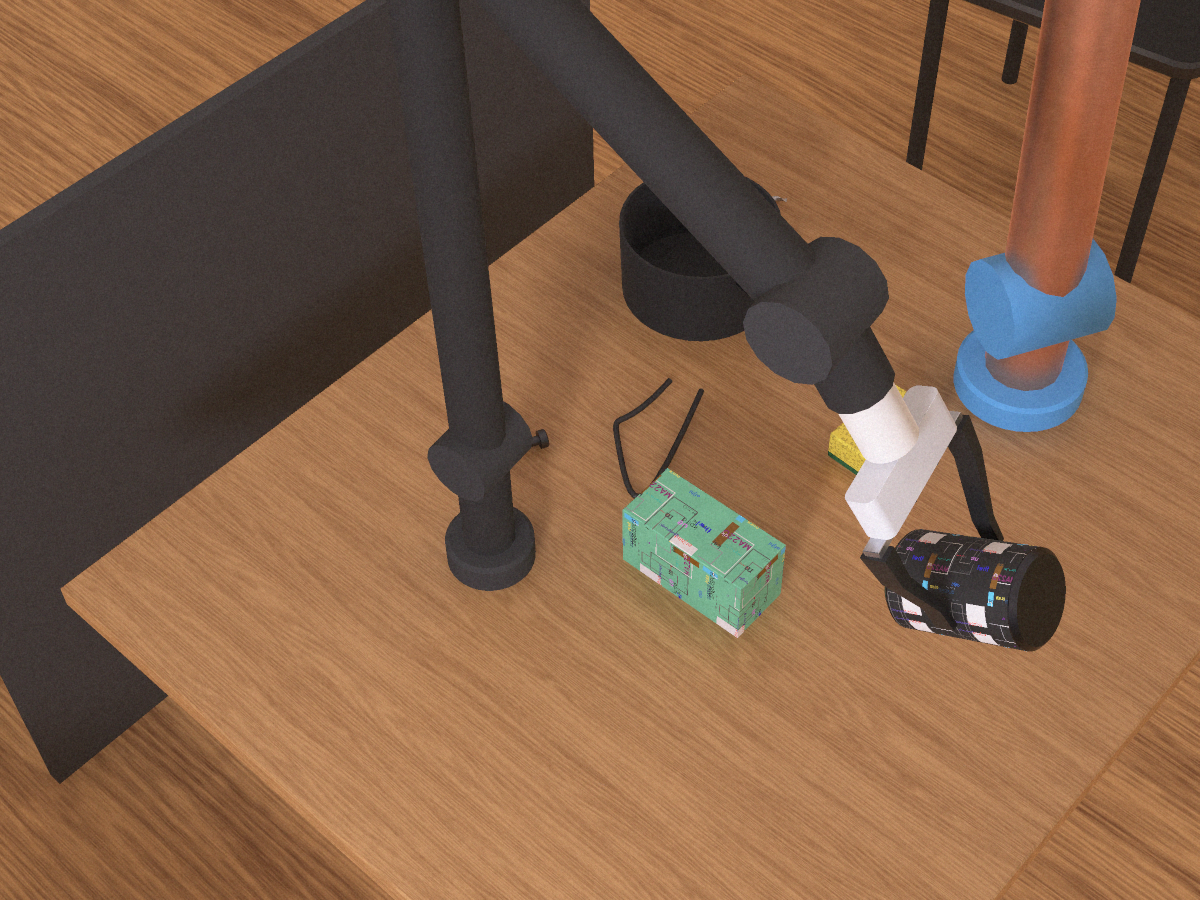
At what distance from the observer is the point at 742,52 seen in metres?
3.283

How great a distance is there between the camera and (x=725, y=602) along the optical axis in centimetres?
163.3

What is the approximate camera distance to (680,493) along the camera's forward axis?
1669 millimetres

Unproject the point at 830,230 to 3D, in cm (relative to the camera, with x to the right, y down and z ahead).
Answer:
(25.6, -24.4, 200.3)

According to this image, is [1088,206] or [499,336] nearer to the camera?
[1088,206]

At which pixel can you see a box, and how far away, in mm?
(703, 552), 1625 mm

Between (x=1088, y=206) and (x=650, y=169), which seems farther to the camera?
(x=1088, y=206)

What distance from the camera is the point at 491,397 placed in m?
1.521

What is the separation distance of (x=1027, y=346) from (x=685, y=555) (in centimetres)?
39.5

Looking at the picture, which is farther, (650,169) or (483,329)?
(483,329)

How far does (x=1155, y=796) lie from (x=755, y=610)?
912mm

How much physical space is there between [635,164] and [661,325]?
0.766m

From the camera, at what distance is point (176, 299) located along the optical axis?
6.634 ft

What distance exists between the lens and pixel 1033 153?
1604 millimetres

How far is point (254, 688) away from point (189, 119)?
0.638 meters

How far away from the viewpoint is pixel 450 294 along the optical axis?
141.8 cm

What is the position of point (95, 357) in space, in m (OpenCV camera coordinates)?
(-0.553, -0.101, 1.972)

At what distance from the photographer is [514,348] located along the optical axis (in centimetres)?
189.6
